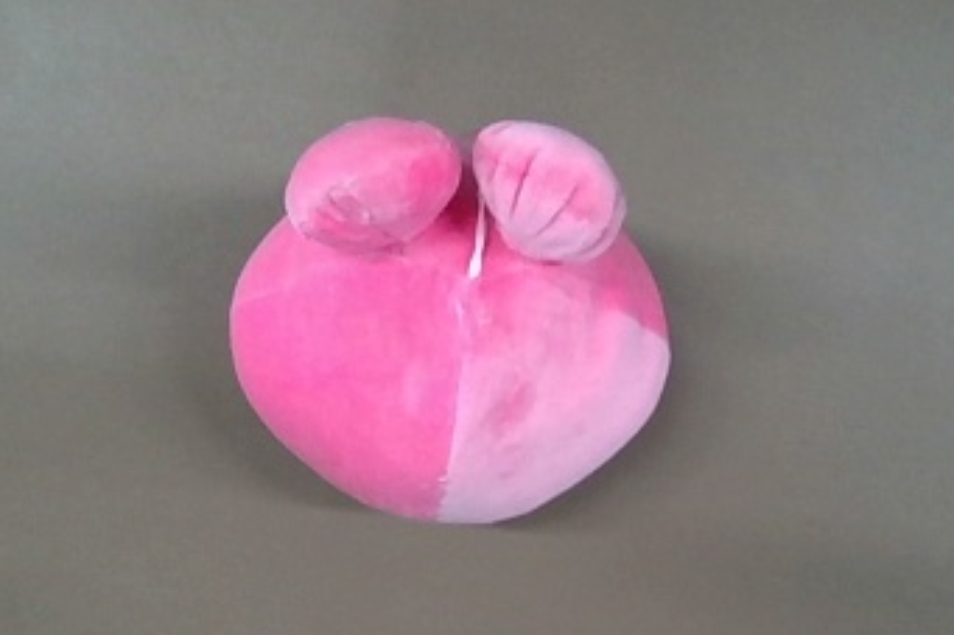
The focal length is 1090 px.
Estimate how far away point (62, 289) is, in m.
0.532
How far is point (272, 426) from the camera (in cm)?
46.6
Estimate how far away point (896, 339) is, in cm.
53.4
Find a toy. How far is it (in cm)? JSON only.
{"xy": [454, 353], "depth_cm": 39.2}
